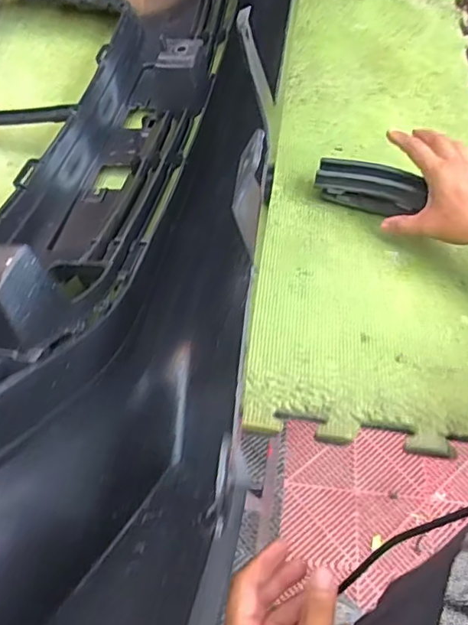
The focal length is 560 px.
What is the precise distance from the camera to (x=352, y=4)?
3.359ft

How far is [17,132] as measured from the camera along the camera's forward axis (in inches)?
29.70

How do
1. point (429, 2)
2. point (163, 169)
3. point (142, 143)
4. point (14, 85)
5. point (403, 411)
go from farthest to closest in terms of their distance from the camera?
point (429, 2)
point (14, 85)
point (142, 143)
point (163, 169)
point (403, 411)

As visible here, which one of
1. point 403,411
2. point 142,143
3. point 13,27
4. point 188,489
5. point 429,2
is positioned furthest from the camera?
point 429,2

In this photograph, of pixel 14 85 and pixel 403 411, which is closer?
pixel 403 411

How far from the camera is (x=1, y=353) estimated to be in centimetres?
33.7

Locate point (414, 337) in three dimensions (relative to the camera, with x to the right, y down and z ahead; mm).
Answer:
(188, 26, 583)

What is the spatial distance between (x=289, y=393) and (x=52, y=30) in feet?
2.611

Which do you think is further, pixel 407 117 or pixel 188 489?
pixel 407 117

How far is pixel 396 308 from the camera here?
2.016ft

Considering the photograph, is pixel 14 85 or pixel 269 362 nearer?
pixel 269 362

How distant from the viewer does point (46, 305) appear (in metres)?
0.349

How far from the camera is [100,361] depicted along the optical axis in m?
0.427

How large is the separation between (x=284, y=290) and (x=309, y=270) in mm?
49

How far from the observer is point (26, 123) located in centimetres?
74.4

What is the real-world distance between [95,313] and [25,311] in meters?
0.081

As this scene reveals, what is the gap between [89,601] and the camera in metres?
0.305

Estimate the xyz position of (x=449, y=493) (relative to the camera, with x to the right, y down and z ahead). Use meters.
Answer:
(0.196, 0.165, 0.510)

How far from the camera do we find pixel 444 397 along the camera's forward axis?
53.1 cm

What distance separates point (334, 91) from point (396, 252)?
0.361 metres

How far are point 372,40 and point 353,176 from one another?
16.50 inches

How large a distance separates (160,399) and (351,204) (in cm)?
39.0

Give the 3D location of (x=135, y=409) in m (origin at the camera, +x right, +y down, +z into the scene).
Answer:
(-0.075, 0.075, 0.434)
